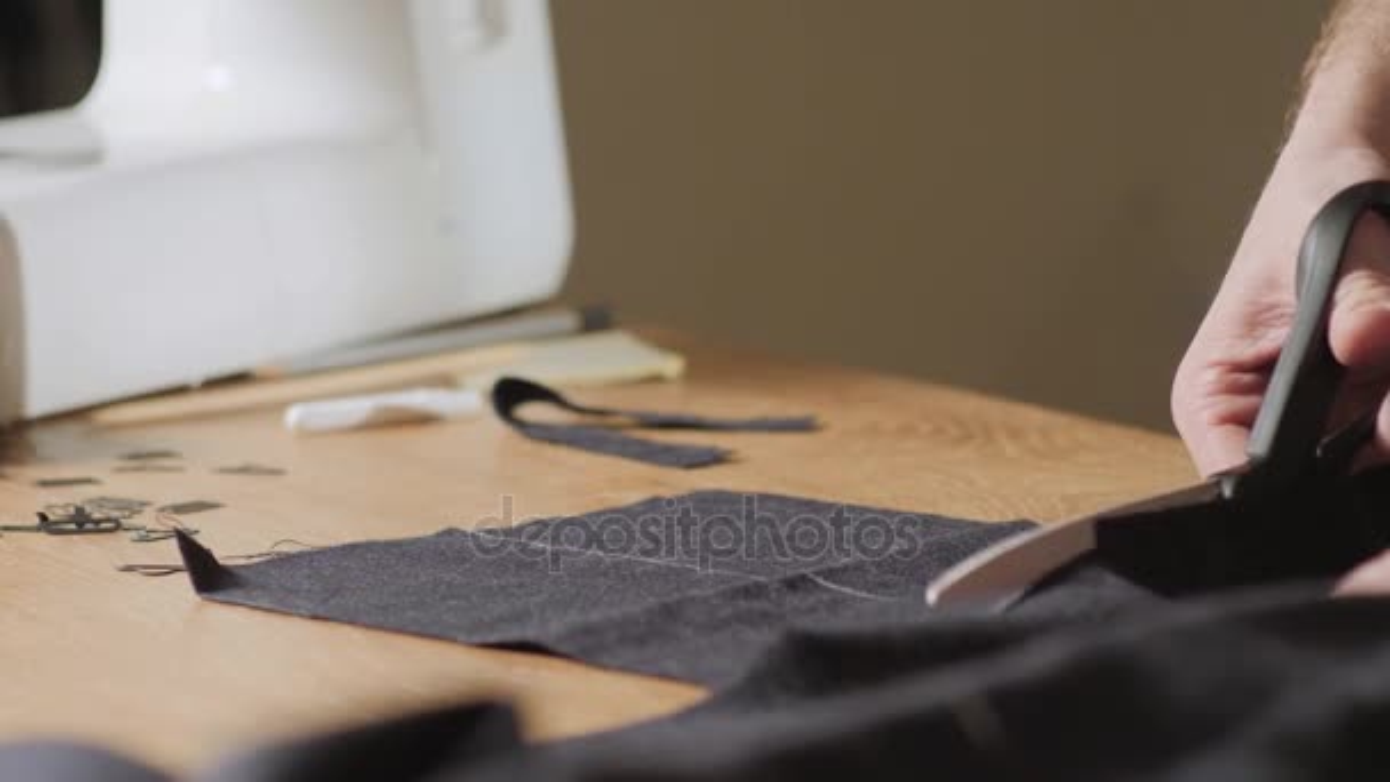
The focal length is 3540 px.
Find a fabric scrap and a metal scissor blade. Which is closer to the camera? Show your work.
Fabric scrap: pixel (632, 419), depth ≈ 149.1 cm
Metal scissor blade: pixel (1045, 552), depth ≈ 103.4 cm
Depths: 103.4 < 149.1
Answer: metal scissor blade
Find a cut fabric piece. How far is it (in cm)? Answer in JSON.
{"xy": [625, 581], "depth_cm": 112.9}
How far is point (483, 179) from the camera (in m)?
1.70
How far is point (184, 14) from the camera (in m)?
1.66
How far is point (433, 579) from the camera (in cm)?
114.4
